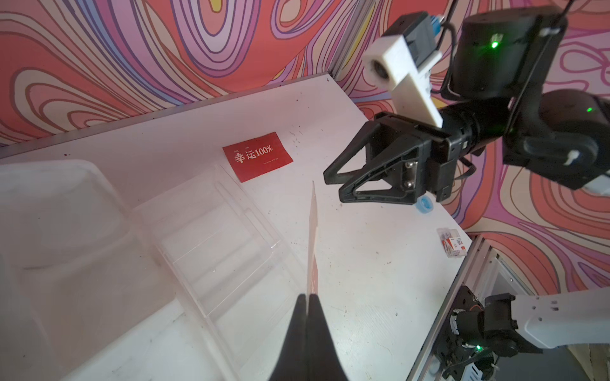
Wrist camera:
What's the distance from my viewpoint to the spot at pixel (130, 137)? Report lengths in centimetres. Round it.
Approx. 43 cm.
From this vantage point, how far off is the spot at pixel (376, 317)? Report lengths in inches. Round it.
Approx. 17 in.
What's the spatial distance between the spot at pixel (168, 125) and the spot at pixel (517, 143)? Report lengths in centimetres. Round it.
Approx. 58 cm.
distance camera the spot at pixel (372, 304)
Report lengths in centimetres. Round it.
Approx. 45 cm.
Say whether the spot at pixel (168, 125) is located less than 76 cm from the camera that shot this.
Yes.
